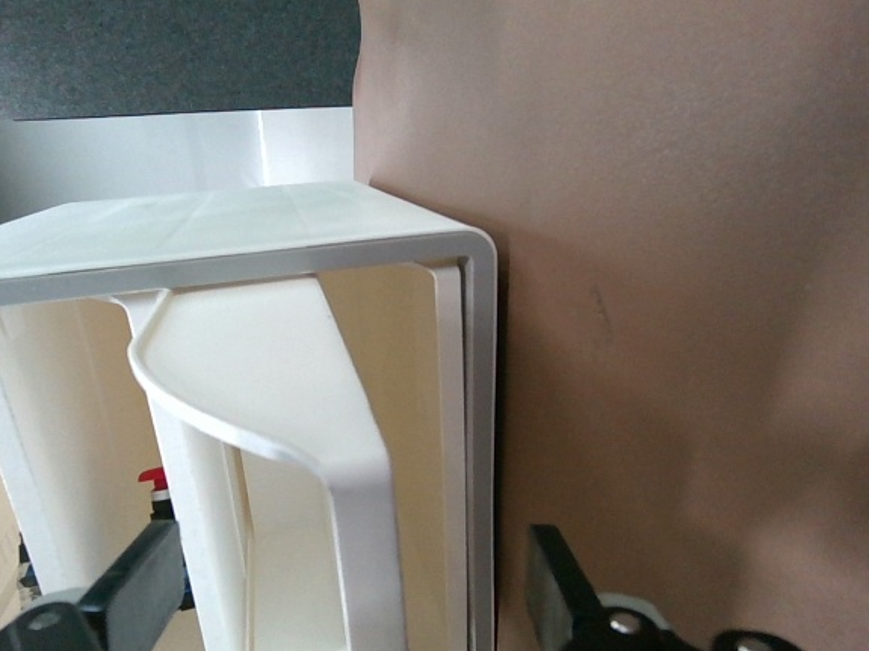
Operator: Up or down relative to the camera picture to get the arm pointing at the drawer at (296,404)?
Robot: up
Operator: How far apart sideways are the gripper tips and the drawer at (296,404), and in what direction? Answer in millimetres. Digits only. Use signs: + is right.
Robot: -13
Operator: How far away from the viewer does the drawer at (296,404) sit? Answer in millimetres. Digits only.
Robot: 147
